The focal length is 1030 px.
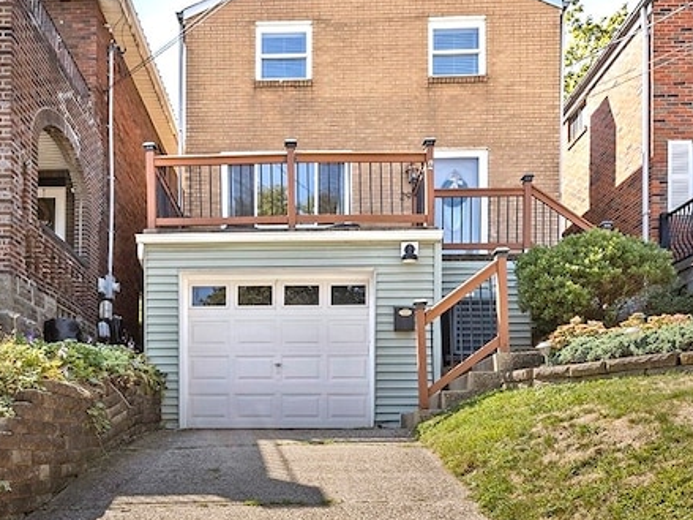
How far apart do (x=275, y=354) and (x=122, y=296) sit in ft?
16.4

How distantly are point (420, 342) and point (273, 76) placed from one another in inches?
291

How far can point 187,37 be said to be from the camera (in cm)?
1787

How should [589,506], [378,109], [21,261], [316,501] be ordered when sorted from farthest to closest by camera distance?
[378,109] > [21,261] > [316,501] > [589,506]

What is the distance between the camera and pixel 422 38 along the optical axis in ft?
58.2

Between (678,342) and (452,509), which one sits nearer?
(452,509)

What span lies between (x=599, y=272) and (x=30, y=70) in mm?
7463

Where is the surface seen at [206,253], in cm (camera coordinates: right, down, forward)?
(-187, -9, 1386)

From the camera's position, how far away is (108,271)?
16311mm

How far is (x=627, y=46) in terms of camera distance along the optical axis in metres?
17.9

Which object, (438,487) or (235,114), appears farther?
(235,114)

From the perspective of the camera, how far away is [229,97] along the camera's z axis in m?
17.8

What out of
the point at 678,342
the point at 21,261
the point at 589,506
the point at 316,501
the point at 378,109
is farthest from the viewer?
the point at 378,109

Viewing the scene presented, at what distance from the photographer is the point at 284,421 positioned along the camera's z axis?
13.7 metres

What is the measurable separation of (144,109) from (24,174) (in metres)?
8.64

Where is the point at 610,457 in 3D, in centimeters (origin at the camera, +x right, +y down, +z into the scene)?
(181, 135, 698)

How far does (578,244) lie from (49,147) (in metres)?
8.69

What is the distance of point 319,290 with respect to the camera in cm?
1395

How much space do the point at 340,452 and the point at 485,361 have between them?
2.81m

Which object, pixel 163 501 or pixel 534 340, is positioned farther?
pixel 534 340

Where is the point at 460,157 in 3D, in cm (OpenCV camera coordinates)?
(194, -175, 1743)

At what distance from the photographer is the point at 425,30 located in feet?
58.2

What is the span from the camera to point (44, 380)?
803cm
